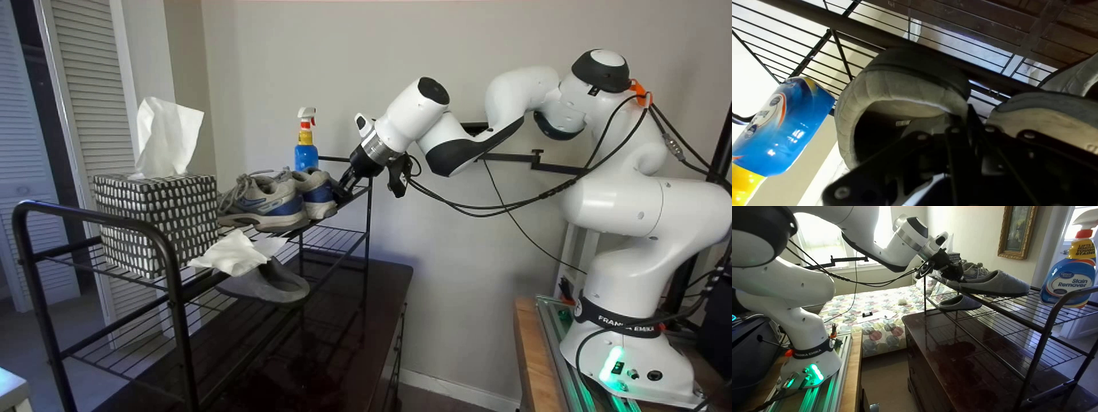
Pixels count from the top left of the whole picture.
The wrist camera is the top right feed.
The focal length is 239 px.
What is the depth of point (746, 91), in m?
0.94
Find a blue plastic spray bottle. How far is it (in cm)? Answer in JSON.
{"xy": [782, 127], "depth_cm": 33.1}
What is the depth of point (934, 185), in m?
0.09
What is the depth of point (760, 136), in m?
0.33
